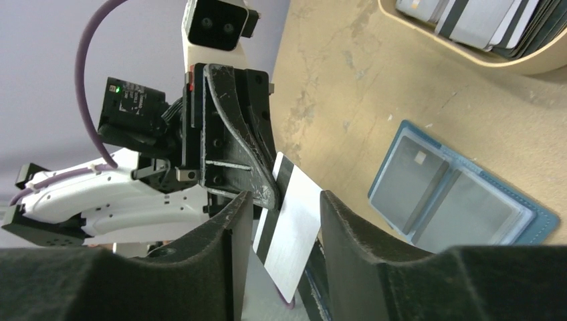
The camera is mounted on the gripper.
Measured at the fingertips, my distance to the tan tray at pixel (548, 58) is 17.6 centimetres.
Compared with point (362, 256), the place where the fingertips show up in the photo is higher.
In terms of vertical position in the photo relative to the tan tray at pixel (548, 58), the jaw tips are further down.
